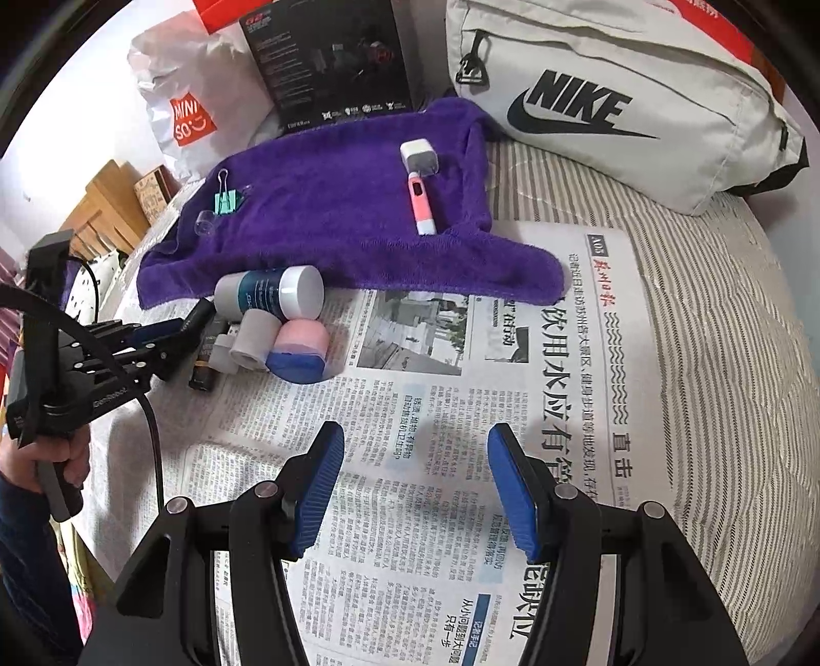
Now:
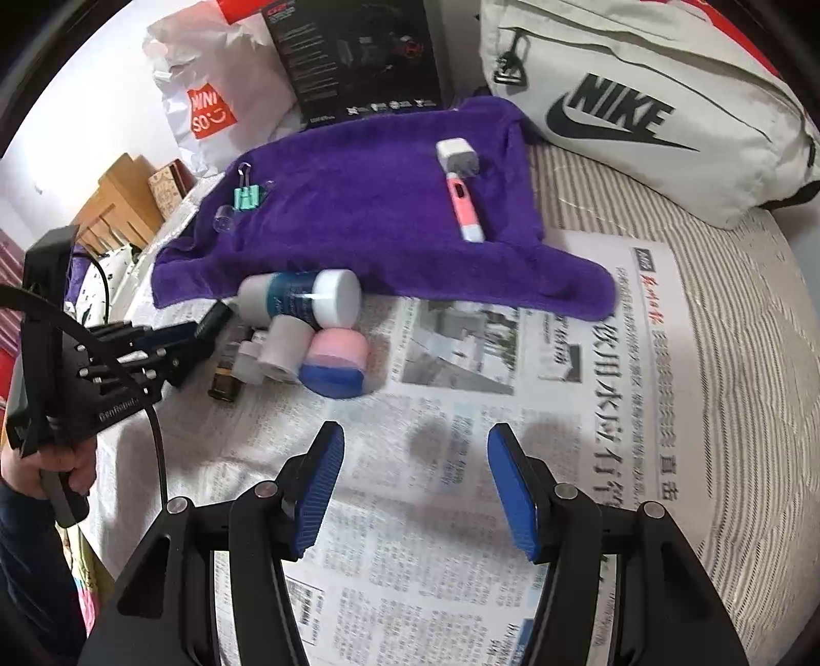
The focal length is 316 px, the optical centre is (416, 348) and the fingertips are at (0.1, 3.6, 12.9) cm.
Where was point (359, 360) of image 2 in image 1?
[320, 348]
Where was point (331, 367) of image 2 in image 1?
[295, 354]
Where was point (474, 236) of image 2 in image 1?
[427, 230]
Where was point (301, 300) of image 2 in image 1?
[269, 295]
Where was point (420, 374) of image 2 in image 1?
[375, 359]
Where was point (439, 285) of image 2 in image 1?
[396, 277]
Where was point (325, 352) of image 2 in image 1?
[290, 341]
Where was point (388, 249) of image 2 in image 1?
[350, 246]
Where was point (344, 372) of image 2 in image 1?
[306, 359]
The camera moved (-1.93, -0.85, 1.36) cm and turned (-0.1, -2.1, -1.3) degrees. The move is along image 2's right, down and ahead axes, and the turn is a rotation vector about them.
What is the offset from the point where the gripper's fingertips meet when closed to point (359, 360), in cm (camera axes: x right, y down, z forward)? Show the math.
Same point in image 1: (320, 348)
Lens distortion: too large to triangulate
Estimated depth ≈ 16.4 cm
Right of the camera = (x − centre x) × depth / focal length = (359 − 416) × 16.4 / 316 = -3.0 cm
Down from the camera = (y − centre y) × depth / focal length = (360 − 348) × 16.4 / 316 = 0.6 cm
Offset = (right, down, depth) − fingertips = (-3.0, 0.6, 16.4) − (0.1, 3.6, 12.9) = (-3.1, -3.0, 3.5) cm
Between the fingers? no
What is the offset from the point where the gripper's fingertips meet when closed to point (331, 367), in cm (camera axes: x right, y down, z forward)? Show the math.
Same point in image 1: (295, 354)
Lens distortion: too large to triangulate
Estimated depth ≈ 16.1 cm
Right of the camera = (x − centre x) × depth / focal length = (331 − 416) × 16.1 / 316 = -4.3 cm
Down from the camera = (y − centre y) × depth / focal length = (367 − 348) × 16.1 / 316 = 1.0 cm
Offset = (right, down, depth) − fingertips = (-4.3, 1.0, 16.1) − (0.1, 3.6, 12.9) = (-4.4, -2.6, 3.2) cm
Between the fingers? no
